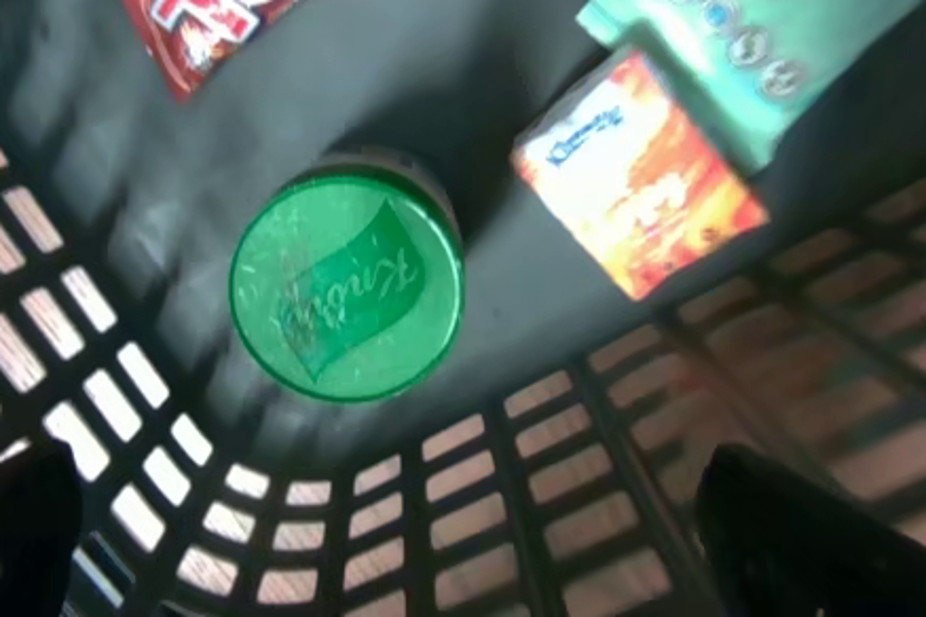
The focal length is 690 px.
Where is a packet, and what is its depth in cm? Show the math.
Position in the image: (616, 159)
Edges: (566, 94), (694, 260)
Size in pixels = √((694 − 566)² + (260 − 94)²) = 210 px
True size ≈ 7.2 cm
Depth = focal length × true size / size in pixels = 690 × 7.2 / 210 = 23.7 cm
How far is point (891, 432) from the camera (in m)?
0.165
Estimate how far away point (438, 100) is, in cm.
25.8
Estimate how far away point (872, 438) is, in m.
0.166
